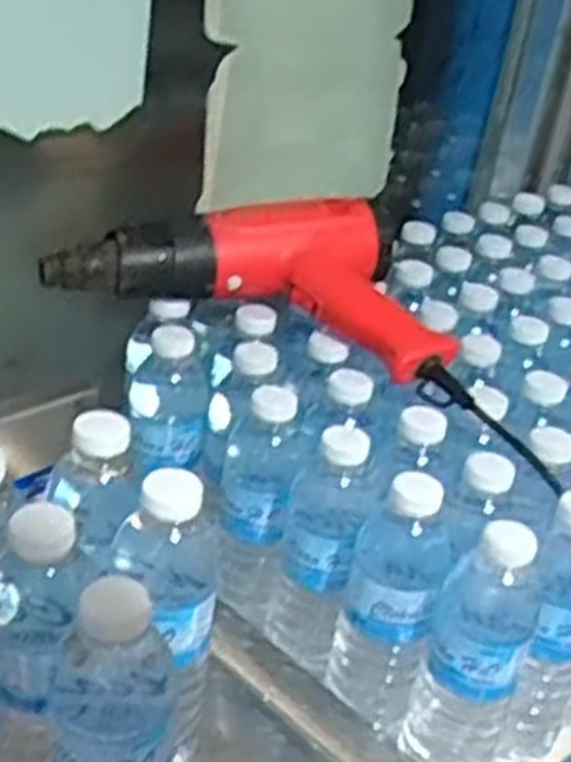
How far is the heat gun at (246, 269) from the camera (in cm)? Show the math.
Opposite edges: (49, 255), (449, 363)
True span ≈ 30.4 cm
Apparent span = √((449 - 49)² + (363 - 255)²) = 414 px
Focal length ≈ 1050 px
Depth = focal length × true span / apparent span = 1050 × 30.4 / 414 = 77.1 cm
